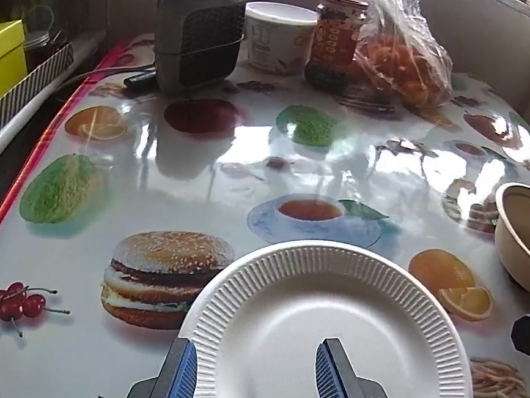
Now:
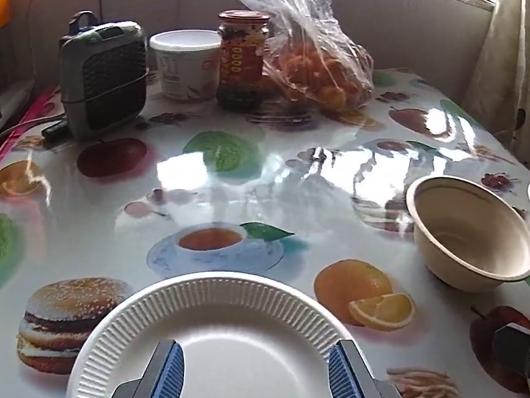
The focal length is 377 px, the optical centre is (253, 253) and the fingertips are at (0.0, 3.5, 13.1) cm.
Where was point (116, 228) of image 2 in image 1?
[210, 186]
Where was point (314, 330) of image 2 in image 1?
[419, 310]
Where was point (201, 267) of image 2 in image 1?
[305, 236]
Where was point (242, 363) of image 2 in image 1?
[350, 333]
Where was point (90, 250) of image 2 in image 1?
[181, 204]
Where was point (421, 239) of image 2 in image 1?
[504, 240]
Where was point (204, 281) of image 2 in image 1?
[320, 249]
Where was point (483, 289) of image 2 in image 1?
out of view
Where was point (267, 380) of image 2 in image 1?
[373, 352]
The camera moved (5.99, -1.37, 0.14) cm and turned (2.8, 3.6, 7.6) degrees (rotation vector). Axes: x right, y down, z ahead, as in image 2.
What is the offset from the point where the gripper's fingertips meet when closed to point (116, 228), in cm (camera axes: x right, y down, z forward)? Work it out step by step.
Match in image 1: (210, 186)
Lens distortion: too large to triangulate
Estimated depth: about 31.7 cm
Right of the camera: about -12.1 cm
Down from the camera: about -2.2 cm
From the fingertips = (right, down, depth) - fingertips = (-12.1, -2.2, 31.7) - (0.0, 3.5, 13.1) = (-12.1, -5.7, 18.6) cm
Between the fingers? no
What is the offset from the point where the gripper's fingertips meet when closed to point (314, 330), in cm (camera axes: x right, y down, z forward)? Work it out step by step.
Match in image 1: (419, 310)
Lens distortion: too large to triangulate
Estimated depth: about 22.9 cm
Right of the camera = (x - centre x) * depth / focal length = (314 - 253) * 22.9 / 377 = 3.7 cm
Down from the camera = (y - centre y) * depth / focal length = (330 - 253) * 22.9 / 377 = 4.7 cm
From the fingertips = (right, down, depth) - fingertips = (3.7, 4.7, 22.9) - (0.0, 3.5, 13.1) = (3.7, 1.2, 9.8) cm
Between the fingers? no
